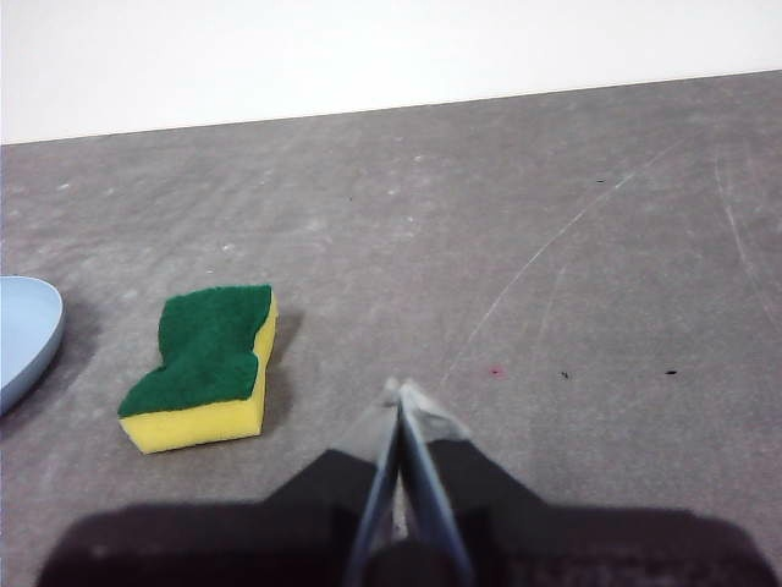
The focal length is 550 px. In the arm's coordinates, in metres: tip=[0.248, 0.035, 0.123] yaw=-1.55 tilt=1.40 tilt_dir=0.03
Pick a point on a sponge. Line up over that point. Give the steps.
Sponge: pixel (204, 394)
Spot straight below the gripper: below the picture
Gap right in the picture ≈ -0.101 m
Gap up in the picture ≈ 0.101 m
Picture right, in the arm's axes = (cos(yaw), sin(yaw)) = (cos(-1.55), sin(-1.55)) = (0.021, -1.000)
Picture up, in the arm's axes = (-sin(yaw), cos(yaw)) = (1.000, 0.021)
Move = gap right × picture right + gap up × picture up = -0.101 × (0.021, -1.000) + 0.101 × (1.000, 0.021) = (0.099, 0.103) m
New position = tip + move = (0.248, 0.035) + (0.099, 0.103) = (0.347, 0.138) m
Length of the move = √(0.099² + 0.103²) = 0.143 m
Lined up before moving (within 0.02 m)? 0.143 ≥ 0.02, so no
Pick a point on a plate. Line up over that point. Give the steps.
Plate: pixel (31, 302)
Spot straight below the gripper: below the picture
Gap right in the picture ≈ -0.273 m
Gap up in the picture ≈ 0.236 m
Picture right, in the arm's axes = (cos(yaw), sin(yaw)) = (cos(-1.55), sin(-1.55)) = (0.021, -1.000)
Picture up, in the arm's axes = (-sin(yaw), cos(yaw)) = (1.000, 0.021)
Move = gap right × picture right + gap up × picture up = -0.273 × (0.021, -1.000) + 0.236 × (1.000, 0.021) = (0.230, 0.278) m
New position = tip + move = (0.248, 0.035) + (0.230, 0.278) = (0.478, 0.313) m
Length of the move = √(0.230² + 0.278²) = 0.361 m
Lined up before moving (within 0.02 m)? 0.361 ≥ 0.02, so no
